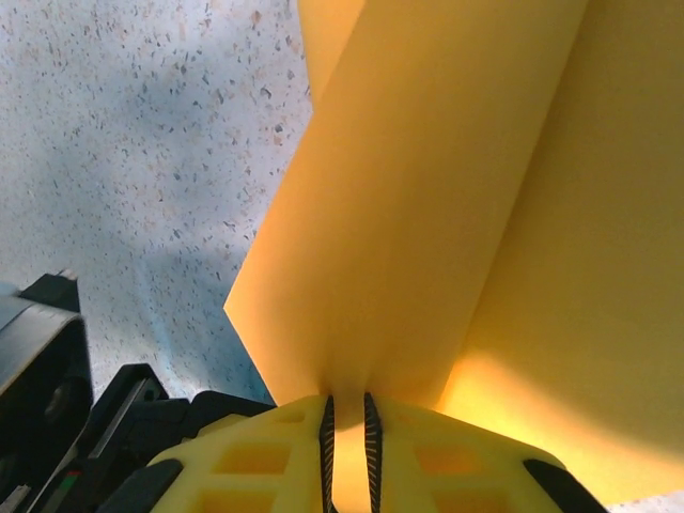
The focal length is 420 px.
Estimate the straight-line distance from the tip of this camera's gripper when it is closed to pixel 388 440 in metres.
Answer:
0.026

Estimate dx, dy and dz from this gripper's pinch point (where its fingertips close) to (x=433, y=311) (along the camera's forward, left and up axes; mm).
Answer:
(4, -19, 23)

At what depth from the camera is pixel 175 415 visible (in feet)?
0.456

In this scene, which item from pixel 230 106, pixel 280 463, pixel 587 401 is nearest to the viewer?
pixel 280 463

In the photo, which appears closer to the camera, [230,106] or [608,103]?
[608,103]

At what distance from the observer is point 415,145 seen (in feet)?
0.289

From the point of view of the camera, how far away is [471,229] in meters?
0.088

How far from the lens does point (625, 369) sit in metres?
0.080

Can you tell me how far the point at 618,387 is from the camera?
0.081 m

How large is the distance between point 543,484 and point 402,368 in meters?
0.047

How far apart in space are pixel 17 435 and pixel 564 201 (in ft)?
0.414

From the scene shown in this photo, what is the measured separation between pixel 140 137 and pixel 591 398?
180mm

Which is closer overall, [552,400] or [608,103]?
[608,103]

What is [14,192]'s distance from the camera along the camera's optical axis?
0.322 metres

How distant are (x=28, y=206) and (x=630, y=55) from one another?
373mm

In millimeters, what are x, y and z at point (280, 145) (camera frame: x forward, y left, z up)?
(123, 19, 34)

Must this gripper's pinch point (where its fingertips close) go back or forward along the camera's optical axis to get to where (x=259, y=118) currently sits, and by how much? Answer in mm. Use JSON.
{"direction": "forward", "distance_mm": 32}

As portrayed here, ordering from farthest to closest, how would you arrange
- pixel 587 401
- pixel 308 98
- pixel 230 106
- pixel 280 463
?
pixel 230 106 → pixel 308 98 → pixel 587 401 → pixel 280 463

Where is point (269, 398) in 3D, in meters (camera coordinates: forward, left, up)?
(0.172, 0.030, -0.057)

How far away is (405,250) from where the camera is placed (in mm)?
94

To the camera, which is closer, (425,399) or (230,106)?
(425,399)

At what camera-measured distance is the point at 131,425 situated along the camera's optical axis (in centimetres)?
13.7

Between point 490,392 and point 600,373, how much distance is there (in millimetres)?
25

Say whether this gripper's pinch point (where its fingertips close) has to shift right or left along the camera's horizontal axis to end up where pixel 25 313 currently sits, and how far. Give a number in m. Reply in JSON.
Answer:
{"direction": "left", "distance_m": 0.070}

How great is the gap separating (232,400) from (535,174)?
0.394 feet

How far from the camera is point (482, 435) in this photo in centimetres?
6.9

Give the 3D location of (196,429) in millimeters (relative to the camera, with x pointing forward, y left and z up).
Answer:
(136, 48, -55)
